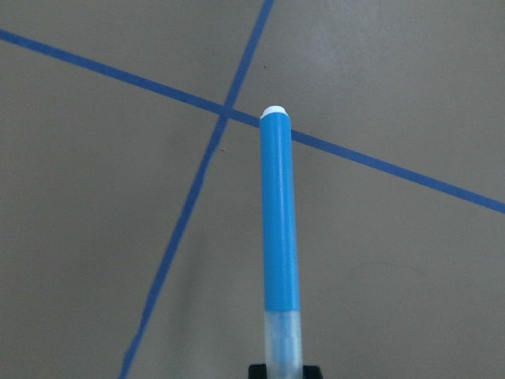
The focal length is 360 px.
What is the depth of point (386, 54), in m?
0.35
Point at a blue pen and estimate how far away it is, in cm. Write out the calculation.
Location: (282, 328)
Endpoints: (264, 243), (295, 241)
Size in the image = sqrt((295 - 264)**2 + (243 - 241)**2) = 31 px
Physical size ~ 1.4 cm
Distance = focal length * physical size / size in the image = 360 * 1.4 / 31 = 16.3 cm
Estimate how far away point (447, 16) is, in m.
0.35
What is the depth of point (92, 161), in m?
0.34
